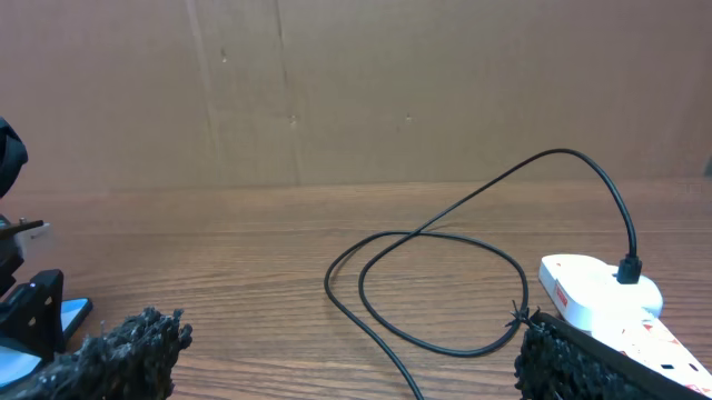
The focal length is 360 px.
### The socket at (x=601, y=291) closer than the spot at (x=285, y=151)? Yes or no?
yes

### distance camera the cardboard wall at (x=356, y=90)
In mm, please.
Maybe 574 millimeters.

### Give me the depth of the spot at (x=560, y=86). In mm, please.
Approximately 545 millimeters.

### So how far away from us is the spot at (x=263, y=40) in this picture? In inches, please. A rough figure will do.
About 22 inches from the camera.

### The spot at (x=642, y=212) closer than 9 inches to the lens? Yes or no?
no

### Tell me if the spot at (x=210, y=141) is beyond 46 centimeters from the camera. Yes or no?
yes

